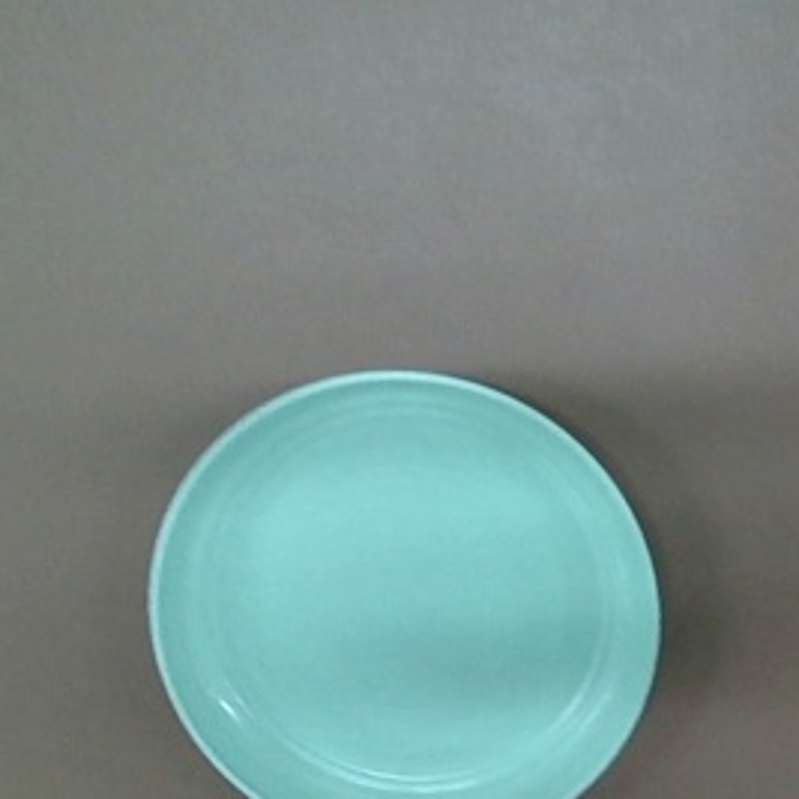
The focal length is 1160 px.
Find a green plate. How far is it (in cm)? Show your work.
Position in the image: (405, 599)
Edge pixels: (151, 611), (656, 611)
Span in pixels = 656 - 151 = 505 px
True span ≈ 19.5 cm
Depth = focal length · true span / span in pixels = 1160 · 19.5 / 505 = 44.8 cm
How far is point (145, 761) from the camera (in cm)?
49.3
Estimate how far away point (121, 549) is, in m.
0.468
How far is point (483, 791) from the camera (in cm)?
48.2
